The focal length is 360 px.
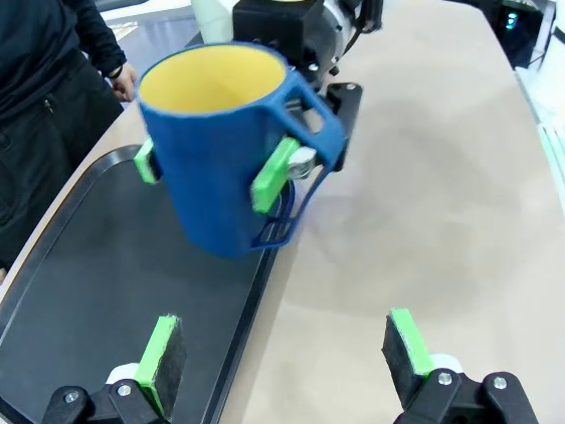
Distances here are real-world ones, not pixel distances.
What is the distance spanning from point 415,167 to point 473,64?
30.0 centimetres

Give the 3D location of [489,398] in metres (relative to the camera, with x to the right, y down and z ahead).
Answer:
(0.059, 0.052, 0.082)

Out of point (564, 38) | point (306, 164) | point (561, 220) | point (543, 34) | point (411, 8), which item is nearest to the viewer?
point (306, 164)

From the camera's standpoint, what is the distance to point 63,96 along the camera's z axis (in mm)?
472

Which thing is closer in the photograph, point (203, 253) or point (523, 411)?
point (523, 411)

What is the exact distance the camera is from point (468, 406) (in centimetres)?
8.5

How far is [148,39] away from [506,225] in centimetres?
348.5

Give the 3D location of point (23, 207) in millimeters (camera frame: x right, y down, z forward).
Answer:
(-376, -9, 435)

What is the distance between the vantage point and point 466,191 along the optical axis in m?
0.352

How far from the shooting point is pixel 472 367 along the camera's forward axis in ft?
0.792

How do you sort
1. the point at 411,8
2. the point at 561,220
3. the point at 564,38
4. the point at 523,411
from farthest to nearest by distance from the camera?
1. the point at 411,8
2. the point at 564,38
3. the point at 561,220
4. the point at 523,411

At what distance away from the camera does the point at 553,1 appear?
1.241 meters

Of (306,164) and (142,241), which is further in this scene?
(142,241)

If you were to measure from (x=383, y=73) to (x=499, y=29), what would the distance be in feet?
7.337

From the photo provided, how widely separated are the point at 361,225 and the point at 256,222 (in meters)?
0.142

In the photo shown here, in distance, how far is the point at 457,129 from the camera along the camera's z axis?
0.416 m

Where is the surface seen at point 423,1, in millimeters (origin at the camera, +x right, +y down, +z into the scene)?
(336, -506, 725)

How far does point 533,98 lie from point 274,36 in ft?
2.327

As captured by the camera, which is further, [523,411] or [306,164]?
[306,164]

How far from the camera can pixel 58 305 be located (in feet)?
0.992

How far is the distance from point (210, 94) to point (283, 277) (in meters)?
0.168

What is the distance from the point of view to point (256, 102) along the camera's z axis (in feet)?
0.500

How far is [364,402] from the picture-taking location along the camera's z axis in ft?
0.775
